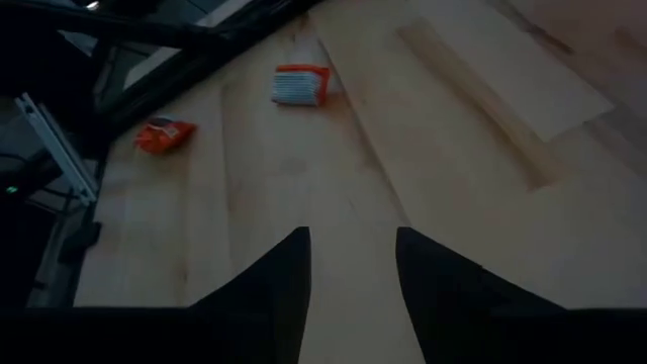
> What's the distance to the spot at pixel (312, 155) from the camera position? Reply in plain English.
Measured from the camera, the spot at pixel (312, 155) is 27.6 cm away.
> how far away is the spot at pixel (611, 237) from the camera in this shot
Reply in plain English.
The distance from the camera to the spot at pixel (611, 237) is 15.9 cm.
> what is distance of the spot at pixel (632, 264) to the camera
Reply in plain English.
From the lens, the spot at pixel (632, 264) is about 15.0 cm away.
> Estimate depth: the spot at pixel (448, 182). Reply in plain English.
The spot at pixel (448, 182) lies at roughly 21.0 cm from the camera.
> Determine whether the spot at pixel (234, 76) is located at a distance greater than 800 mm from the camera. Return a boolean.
false
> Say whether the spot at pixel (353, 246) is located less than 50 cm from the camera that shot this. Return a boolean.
true
